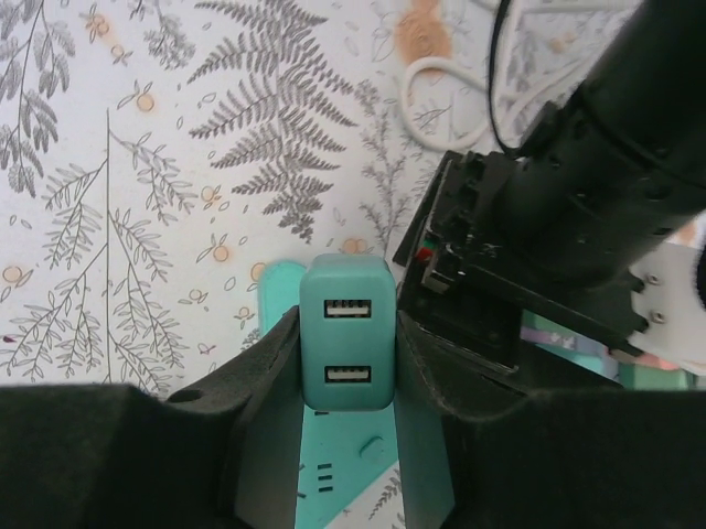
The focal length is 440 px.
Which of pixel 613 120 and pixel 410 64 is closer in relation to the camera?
pixel 613 120

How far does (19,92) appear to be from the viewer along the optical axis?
207 millimetres

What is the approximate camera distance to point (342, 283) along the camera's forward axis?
11.4cm

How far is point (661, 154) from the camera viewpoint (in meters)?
0.116

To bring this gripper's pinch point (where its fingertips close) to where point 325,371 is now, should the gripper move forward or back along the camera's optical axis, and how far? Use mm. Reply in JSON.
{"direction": "back", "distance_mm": 32}

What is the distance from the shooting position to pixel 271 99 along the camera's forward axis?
258 millimetres

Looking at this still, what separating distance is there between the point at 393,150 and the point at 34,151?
20.0cm

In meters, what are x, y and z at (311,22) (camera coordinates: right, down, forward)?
(-0.027, -0.150, 0.268)

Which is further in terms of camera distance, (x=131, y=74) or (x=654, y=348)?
(x=131, y=74)

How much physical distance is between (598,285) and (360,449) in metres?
0.150

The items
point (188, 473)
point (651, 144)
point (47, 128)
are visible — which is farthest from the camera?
point (47, 128)

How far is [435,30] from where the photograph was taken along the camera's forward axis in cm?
30.6

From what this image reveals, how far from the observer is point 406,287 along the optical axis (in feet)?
0.533

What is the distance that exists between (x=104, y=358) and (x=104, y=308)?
0.085 feet

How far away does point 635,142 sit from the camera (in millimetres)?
118

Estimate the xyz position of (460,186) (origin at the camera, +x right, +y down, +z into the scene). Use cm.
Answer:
(4.5, -3.3, 18.7)

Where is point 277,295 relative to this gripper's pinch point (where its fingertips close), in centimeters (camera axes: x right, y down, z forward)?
(-4.3, 0.0, 10.2)

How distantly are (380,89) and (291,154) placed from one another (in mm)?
78

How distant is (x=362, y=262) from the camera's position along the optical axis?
11.9cm

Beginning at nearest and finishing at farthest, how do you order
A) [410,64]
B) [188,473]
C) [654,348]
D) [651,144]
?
1. [188,473]
2. [651,144]
3. [654,348]
4. [410,64]

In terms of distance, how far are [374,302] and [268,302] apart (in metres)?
0.148

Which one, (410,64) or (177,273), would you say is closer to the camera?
(177,273)

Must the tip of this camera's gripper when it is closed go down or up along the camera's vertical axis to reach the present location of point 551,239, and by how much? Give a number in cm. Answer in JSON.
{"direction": "up", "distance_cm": 2.7}

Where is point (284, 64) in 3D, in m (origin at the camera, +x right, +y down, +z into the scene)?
(-0.043, -0.120, 0.261)

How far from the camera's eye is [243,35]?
251 millimetres

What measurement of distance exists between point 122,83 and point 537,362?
24.0 centimetres

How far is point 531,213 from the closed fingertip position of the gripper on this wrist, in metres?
0.074
